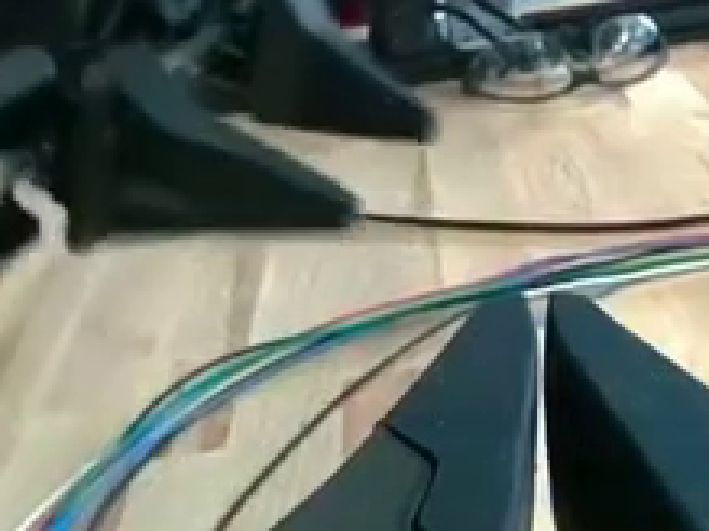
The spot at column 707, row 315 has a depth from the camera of 41.2 centimeters.
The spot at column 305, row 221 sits 28.3 centimeters from the camera.
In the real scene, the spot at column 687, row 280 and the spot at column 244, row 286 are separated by 20.5 centimeters, point to point.
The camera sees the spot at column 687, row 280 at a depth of 43.9 centimeters.
